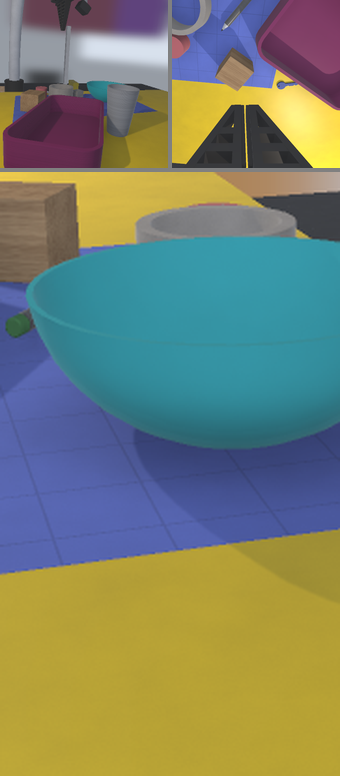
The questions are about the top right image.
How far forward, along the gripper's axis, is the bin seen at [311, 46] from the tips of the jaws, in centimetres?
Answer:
23.2 centimetres in the pointing direction.
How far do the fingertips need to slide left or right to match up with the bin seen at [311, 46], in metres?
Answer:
For the bin seen at [311, 46]: 0.141 metres right.
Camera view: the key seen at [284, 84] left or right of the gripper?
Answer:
Looks like right.
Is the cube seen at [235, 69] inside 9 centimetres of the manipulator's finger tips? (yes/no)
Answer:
No
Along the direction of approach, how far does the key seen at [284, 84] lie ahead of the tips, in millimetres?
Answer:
229 millimetres.
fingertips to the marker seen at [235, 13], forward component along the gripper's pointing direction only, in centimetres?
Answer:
Approx. 22.9 centimetres.
